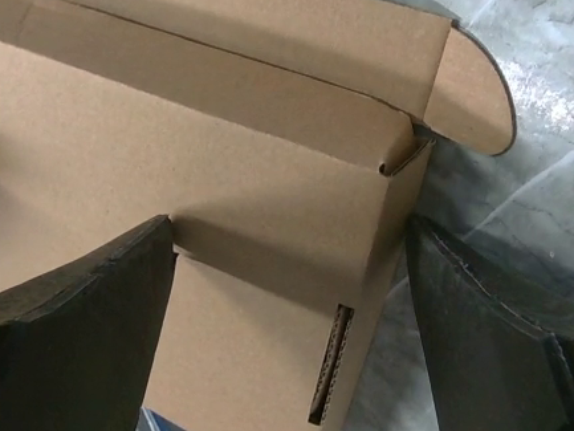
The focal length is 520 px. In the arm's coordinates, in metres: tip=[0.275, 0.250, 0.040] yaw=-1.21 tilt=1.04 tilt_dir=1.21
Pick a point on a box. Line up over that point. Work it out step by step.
Box: pixel (61, 62)
Spot straight below the gripper: (289, 227)
Gap right in the image: about -0.045 m
Gap up in the image: about 0.047 m
Image right, in the arm's axes = (cos(yaw), sin(yaw)) = (cos(-1.21), sin(-1.21)) = (0.353, -0.936)
Image up, in the arm's axes = (-sin(yaw), cos(yaw)) = (0.936, 0.353)
Move = gap right * image right + gap up * image up = -0.045 * (0.353, -0.936) + 0.047 * (0.936, 0.353) = (0.028, 0.059) m
Target = tip + move = (0.275, 0.250) + (0.028, 0.059) = (0.303, 0.309) m
Distance to move = sqrt(0.028^2 + 0.059^2) = 0.065 m
Lined up to begin with (within 0.02 m)? 0.065 >= 0.02, so no
